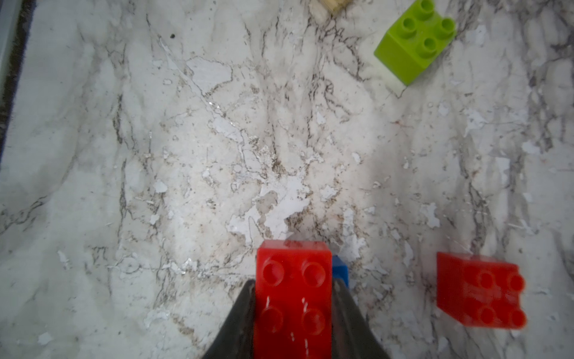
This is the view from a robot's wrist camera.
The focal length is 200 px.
> need distance the square red brick @ (479, 295) to the long red brick @ (293, 299)
Measure in mm. Just the number.
102
> What is the direct line distance between the blue brick @ (340, 269) and the desk @ (186, 155)? Measure in mm. Just the number.
112
> What's the depth to the spot at (334, 62)? Measure in mm. Just the number.
138
> How far is the square red brick @ (479, 295) from me, looking through this camera? Measure in mm. Just the number.
106
> How far does the camera sit from the blue brick @ (340, 269)? Measure in mm. Just the number.
105
> Given the long red brick @ (293, 299) and the spot at (480, 214), return the one farther from the camera.
spot at (480, 214)
> What's the z-distance of the spot at (193, 331) from the camera? Measure in mm. Just the number.
118
